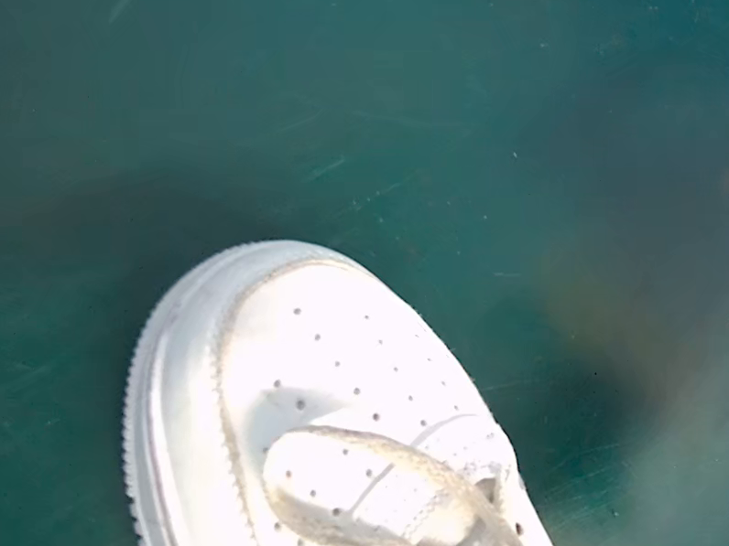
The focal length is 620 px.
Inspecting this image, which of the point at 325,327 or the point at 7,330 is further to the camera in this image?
the point at 7,330

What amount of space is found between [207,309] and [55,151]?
0.240 ft

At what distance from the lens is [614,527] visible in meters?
0.26

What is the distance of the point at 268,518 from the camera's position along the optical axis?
6.30 inches

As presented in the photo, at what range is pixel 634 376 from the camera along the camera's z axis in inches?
10.82

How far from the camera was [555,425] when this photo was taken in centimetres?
25.4

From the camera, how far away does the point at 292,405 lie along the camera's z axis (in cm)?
16.5

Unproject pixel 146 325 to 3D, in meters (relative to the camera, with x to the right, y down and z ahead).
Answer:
(-0.059, 0.014, 0.188)

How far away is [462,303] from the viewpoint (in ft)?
0.81

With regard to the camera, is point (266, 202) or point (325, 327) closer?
point (325, 327)

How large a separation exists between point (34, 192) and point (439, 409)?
0.427ft

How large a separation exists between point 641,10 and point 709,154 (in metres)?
0.08

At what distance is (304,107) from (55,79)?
75 mm

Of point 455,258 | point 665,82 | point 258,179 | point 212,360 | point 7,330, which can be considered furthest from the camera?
point 665,82

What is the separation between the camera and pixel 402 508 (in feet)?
0.53

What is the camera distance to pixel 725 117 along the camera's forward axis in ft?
1.09

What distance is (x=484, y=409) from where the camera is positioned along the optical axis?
0.608 ft

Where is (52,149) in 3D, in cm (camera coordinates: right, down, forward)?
(-8.8, -3.4, 20.2)

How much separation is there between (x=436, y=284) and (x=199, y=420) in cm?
10.9

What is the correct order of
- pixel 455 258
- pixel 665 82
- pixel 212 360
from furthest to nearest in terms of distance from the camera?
pixel 665 82, pixel 455 258, pixel 212 360

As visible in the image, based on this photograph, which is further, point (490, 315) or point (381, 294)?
point (490, 315)

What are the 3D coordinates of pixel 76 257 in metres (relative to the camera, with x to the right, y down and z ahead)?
(-0.081, -0.004, 0.200)

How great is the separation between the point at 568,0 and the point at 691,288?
152mm
